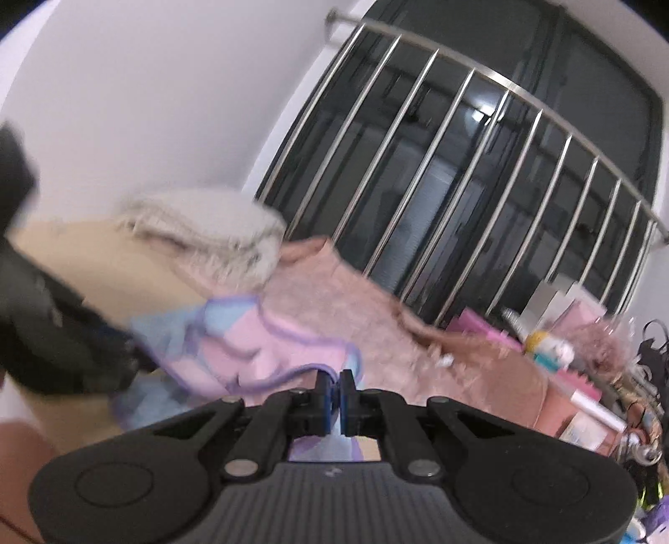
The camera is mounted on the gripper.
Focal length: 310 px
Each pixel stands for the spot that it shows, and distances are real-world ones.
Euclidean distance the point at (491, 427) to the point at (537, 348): 57.8 centimetres
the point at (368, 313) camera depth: 77.8 centimetres
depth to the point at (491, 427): 7.1 centimetres
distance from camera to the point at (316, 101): 84.1 centimetres
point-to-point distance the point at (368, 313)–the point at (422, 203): 41.5 centimetres
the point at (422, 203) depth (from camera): 91.9 centimetres
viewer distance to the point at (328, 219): 96.3 centimetres
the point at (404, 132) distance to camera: 87.3 centimetres
